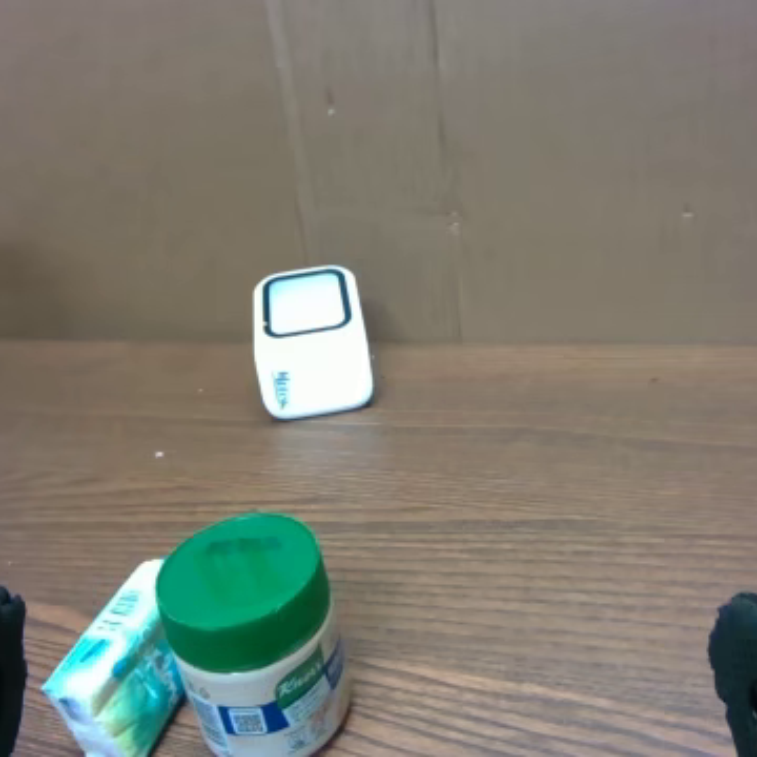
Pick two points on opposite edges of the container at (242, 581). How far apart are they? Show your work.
True size ≈ 6.1 cm
Opposite edges: (177, 660), (336, 620)
Size in the image = sqrt((336 - 177)^2 + (660 - 620)^2) = 164 px
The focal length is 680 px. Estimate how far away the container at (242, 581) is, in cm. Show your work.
Distance = focal length * true size / size in the image = 680 * 6.1 / 164 = 25.3 cm
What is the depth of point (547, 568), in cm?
36.4
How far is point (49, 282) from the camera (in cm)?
79.7
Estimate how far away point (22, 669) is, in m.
0.097
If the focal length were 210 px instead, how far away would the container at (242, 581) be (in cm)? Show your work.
Distance = focal length * true size / size in the image = 210 * 6.1 / 164 = 7.8 cm
